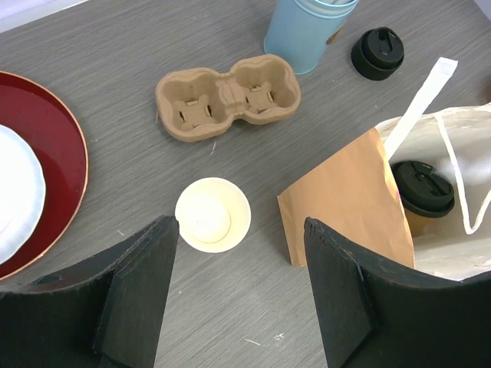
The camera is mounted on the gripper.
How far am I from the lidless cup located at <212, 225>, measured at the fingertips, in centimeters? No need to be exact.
29
